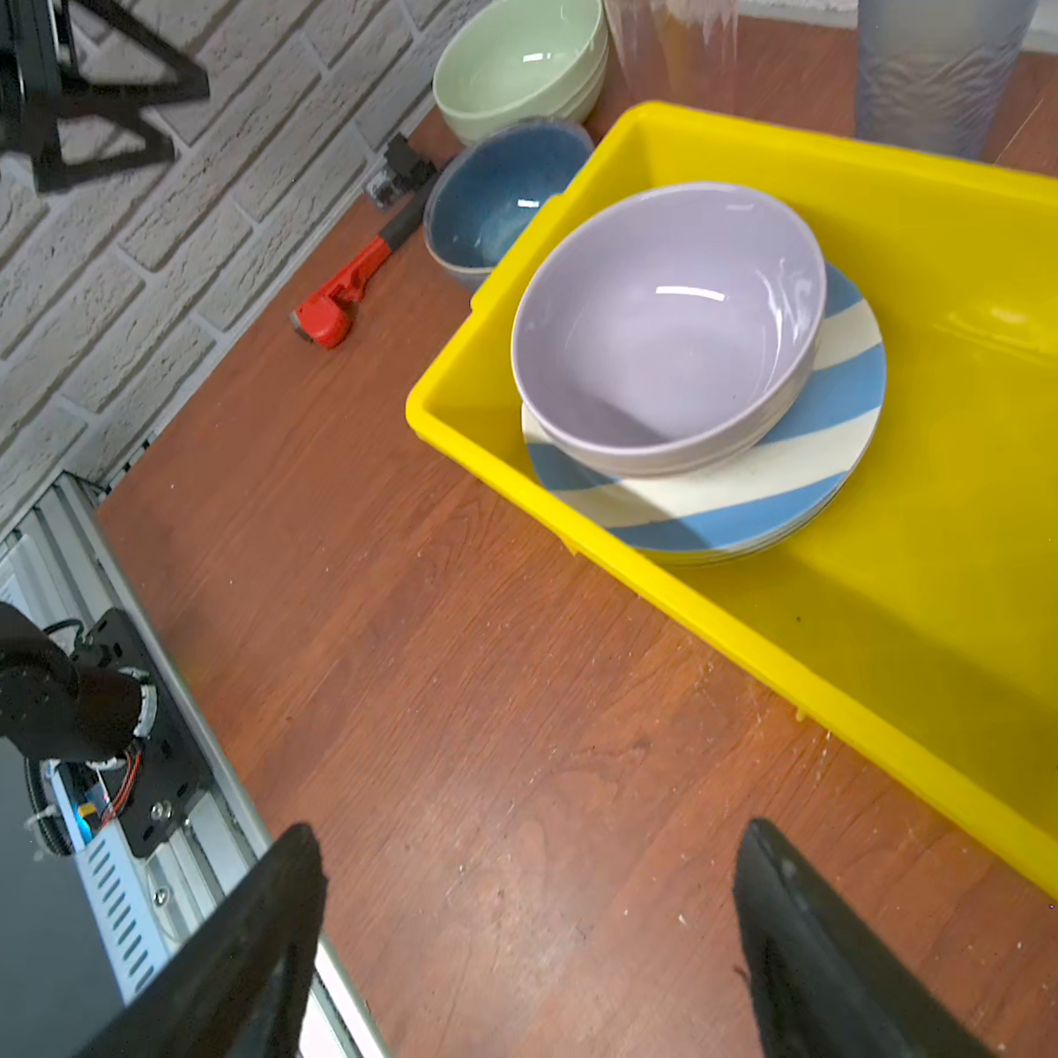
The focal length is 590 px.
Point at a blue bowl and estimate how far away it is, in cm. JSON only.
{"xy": [499, 182], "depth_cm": 49.1}
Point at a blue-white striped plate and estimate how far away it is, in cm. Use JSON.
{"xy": [716, 512], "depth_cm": 31.4}
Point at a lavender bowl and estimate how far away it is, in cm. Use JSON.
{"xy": [669, 314], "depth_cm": 34.6}
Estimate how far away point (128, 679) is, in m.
0.460
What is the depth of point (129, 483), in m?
0.605
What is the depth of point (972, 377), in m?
0.332
